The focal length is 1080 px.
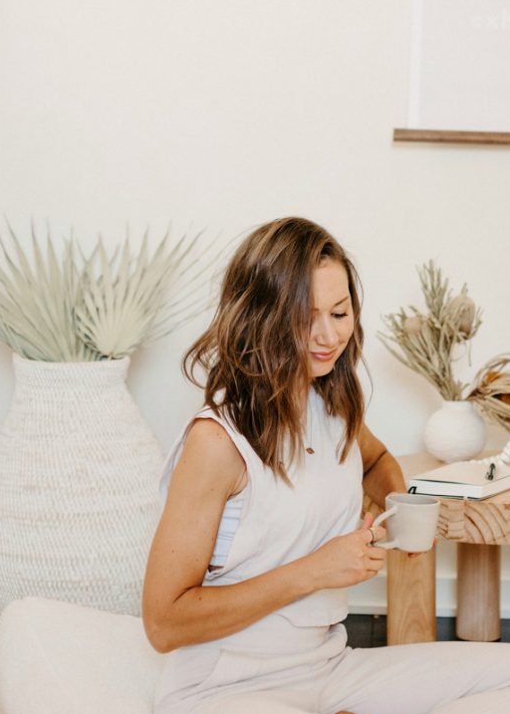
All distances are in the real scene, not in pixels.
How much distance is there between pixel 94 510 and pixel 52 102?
3.62ft

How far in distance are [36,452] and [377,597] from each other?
101 centimetres

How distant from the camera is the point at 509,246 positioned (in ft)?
9.17

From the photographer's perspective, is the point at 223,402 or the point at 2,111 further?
the point at 2,111

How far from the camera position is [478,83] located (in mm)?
2742

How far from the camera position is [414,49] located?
275 centimetres

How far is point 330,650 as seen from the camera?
1796 mm

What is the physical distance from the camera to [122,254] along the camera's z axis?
2.88m

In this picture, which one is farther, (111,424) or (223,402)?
(111,424)

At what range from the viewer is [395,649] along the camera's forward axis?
1.90 meters

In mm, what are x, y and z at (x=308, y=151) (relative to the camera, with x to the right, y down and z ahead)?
(139, -534, 2809)

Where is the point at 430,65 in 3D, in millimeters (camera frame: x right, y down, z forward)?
(449, -745, 2749)

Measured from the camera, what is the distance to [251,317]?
164cm

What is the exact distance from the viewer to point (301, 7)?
2773 millimetres

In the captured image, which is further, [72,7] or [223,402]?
[72,7]

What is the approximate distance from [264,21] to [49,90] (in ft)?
1.93

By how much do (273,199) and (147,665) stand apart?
1.34m

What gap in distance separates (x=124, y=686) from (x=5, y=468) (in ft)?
2.64

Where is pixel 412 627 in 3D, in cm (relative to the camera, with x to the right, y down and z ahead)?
(34, 59, 232)

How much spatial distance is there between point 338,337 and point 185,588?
45 cm

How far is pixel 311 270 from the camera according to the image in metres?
1.64
